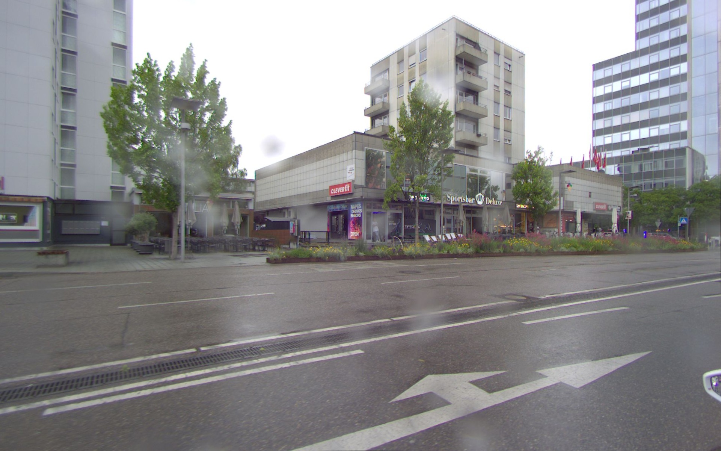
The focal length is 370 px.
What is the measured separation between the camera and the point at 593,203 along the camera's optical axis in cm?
4231

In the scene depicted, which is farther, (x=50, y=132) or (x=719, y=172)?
(x=719, y=172)

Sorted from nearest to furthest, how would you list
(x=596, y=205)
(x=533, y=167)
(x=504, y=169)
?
(x=533, y=167) → (x=504, y=169) → (x=596, y=205)

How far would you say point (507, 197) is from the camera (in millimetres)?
38837

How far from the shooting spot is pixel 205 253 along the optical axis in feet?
59.4

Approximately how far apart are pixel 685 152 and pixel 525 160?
55576 mm

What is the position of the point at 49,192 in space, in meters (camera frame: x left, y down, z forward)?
(19.64, -2.15, 23.14)

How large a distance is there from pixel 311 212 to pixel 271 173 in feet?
27.3

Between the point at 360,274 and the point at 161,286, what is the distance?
516 cm

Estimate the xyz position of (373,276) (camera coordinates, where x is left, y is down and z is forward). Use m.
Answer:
(-0.30, 1.33, 10.65)

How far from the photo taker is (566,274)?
11630mm

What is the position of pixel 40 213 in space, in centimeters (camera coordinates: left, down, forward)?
(1890, -83, 2164)

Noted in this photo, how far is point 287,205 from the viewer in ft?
120

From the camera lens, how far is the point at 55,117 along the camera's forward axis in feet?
86.2

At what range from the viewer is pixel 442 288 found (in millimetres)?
8631

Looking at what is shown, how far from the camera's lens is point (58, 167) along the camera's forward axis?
90.7 feet

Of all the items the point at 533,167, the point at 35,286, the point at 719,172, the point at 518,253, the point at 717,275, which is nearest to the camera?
the point at 35,286

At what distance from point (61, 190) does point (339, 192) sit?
2086cm

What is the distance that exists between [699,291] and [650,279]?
7.40ft

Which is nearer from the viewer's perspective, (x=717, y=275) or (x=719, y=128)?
(x=717, y=275)

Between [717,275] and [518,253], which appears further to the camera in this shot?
[518,253]

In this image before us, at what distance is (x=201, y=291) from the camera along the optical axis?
792cm

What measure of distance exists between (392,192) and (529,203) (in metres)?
16.7
